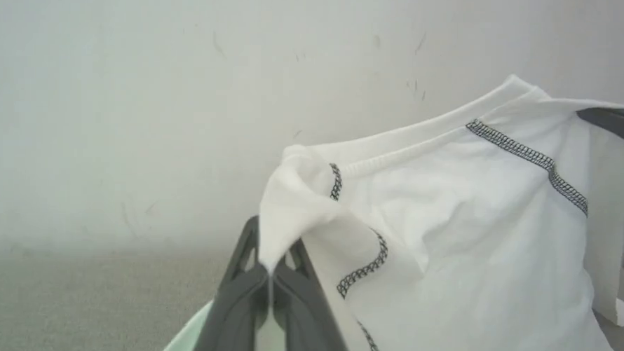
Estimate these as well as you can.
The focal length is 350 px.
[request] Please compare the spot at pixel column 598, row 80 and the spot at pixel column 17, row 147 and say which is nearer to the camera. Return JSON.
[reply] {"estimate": "spot at pixel column 17, row 147"}
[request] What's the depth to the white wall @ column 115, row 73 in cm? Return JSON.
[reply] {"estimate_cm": 37.9}
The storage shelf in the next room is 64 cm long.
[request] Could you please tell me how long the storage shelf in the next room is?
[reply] The storage shelf in the next room is 64 cm long.
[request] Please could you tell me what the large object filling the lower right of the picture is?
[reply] It is a white shirt with dark stitching along its seams.
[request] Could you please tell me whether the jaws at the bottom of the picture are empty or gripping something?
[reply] Gripping something
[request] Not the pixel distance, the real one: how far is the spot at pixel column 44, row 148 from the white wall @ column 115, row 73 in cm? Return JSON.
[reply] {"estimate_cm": 13.5}
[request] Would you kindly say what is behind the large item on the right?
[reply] A pale, plain wall is behind it.
